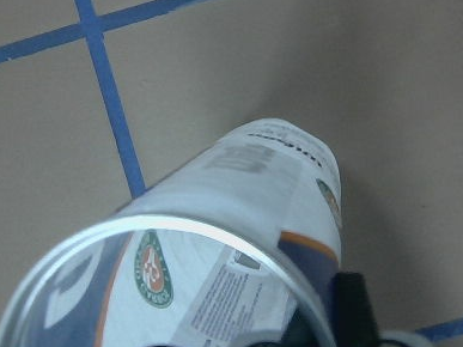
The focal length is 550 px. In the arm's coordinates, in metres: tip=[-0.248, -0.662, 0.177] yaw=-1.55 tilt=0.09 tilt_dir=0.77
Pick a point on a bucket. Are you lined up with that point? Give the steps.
Bucket: at (202, 268)
Where the gripper would land: (322, 193)
Offset right in the picture ≈ -0.048 m
Offset up in the picture ≈ -0.006 m
Picture right, in the arm's axes = (cos(yaw), sin(yaw)) = (cos(-1.55), sin(-1.55)) = (0.021, -1.000)
Picture up, in the arm's axes = (-sin(yaw), cos(yaw)) = (1.000, 0.021)
Move = offset right × picture right + offset up × picture up = -0.048 × (0.021, -1.000) + (-0.006) × (1.000, 0.021) = (-0.007, 0.048) m
Goal = tip + move = (-0.248, -0.662) + (-0.007, 0.048) = (-0.255, -0.614) m
Length of the move = √((-0.007)² + 0.048²) = 0.049 m
Lined up (within 0.02 m)? 0.049 ≥ 0.02, so no
